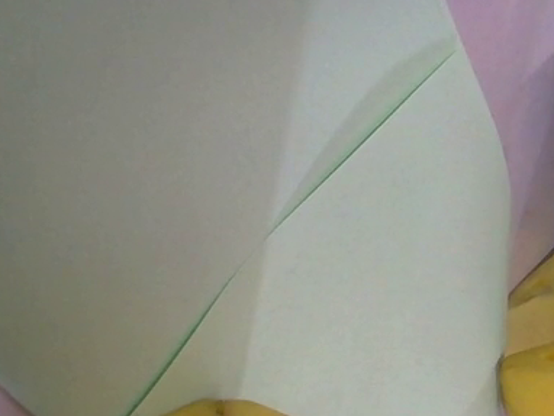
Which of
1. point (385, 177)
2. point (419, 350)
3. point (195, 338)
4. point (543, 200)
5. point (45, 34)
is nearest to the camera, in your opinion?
point (45, 34)

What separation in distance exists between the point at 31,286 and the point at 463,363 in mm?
117

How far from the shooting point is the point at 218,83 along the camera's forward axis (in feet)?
0.27

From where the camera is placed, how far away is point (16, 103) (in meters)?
0.06

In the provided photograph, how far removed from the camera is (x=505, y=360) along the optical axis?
155 mm

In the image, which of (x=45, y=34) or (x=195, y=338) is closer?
(x=45, y=34)

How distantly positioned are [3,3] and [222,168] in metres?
0.04

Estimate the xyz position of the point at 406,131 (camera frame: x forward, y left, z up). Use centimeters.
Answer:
(11.4, -2.5, 1.5)

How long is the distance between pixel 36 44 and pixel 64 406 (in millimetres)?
47

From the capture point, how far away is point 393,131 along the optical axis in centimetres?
11.1

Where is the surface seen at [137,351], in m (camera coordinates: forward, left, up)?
(0.080, 0.020, -0.021)

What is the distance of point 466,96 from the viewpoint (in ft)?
0.41

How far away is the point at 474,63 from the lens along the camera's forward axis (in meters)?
0.13

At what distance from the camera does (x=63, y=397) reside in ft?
0.24

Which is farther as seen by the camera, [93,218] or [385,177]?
[385,177]

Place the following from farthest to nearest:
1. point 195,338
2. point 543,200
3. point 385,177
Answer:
point 543,200
point 385,177
point 195,338

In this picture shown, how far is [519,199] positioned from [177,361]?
0.10 m

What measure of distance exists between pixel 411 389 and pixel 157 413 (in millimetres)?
71

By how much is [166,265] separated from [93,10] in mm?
36

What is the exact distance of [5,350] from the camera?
67mm

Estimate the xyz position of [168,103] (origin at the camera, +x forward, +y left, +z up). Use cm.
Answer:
(7.6, 1.5, 1.4)

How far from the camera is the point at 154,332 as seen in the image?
0.08 m
